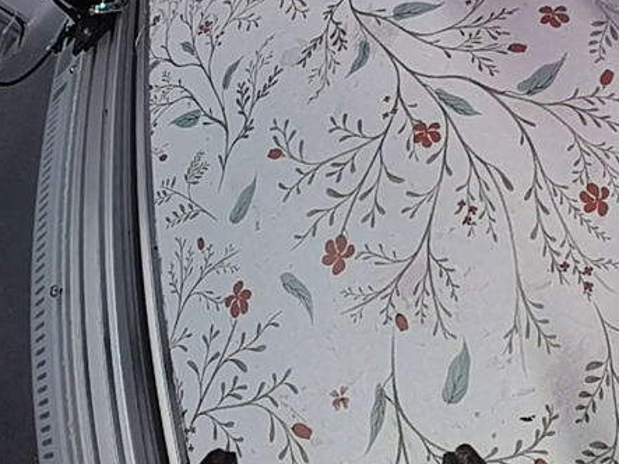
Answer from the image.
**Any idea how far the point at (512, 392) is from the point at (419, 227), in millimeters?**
They're about 84 mm apart.

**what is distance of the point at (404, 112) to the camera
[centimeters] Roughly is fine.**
Somewhere near 24 cm.

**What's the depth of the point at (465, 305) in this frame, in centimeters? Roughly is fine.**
19 cm or so.

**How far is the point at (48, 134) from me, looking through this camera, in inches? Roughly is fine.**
That's 18 in.

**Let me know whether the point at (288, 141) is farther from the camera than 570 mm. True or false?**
false

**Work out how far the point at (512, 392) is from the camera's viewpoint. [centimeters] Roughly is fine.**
Maybe 17 cm.

